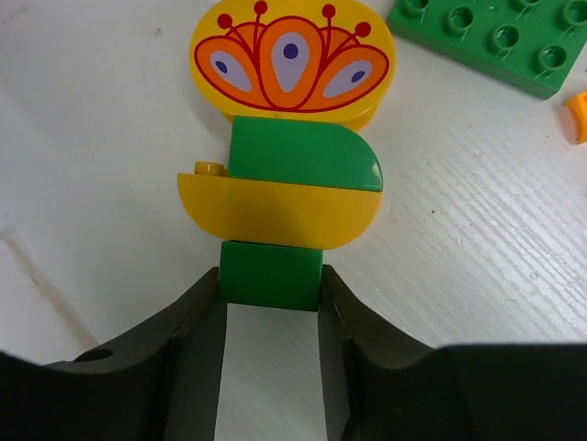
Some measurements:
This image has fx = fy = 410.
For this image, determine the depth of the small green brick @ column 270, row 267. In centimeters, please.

12.6

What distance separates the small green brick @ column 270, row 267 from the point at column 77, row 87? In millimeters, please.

121

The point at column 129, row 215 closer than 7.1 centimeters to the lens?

No

